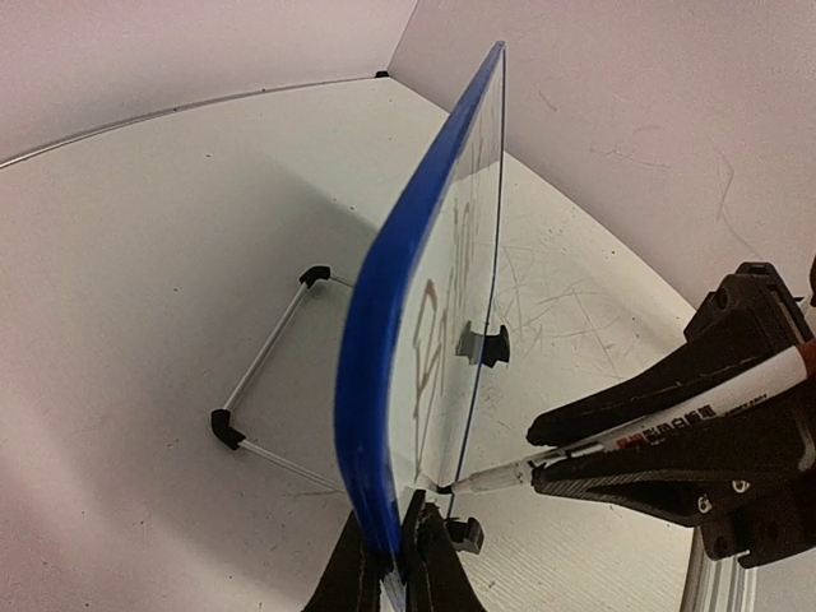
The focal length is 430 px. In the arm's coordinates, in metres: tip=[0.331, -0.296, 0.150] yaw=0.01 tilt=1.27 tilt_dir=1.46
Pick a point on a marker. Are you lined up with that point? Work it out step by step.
Marker: pixel (772, 381)
Where the gripper would land, going straight down: (295, 586)
Gap right in the picture ~ 0.088 m
Gap up in the picture ~ 0.015 m
Picture right, in the arm's axes = (cos(yaw), sin(yaw)) = (cos(0.01), sin(0.01)) = (1.000, 0.010)
Picture up, in the arm's axes = (-sin(yaw), cos(yaw)) = (-0.010, 1.000)
Move = gap right * picture right + gap up * picture up = 0.088 * (1.000, 0.010) + 0.015 * (-0.010, 1.000) = (0.088, 0.016) m
New position = tip + move = (0.331, -0.296) + (0.088, 0.016) = (0.419, -0.280) m
Distance to move = sqrt(0.088**2 + 0.016**2) = 0.089 m
Lined up (within 0.02 m)? 0.089 >= 0.02, so no
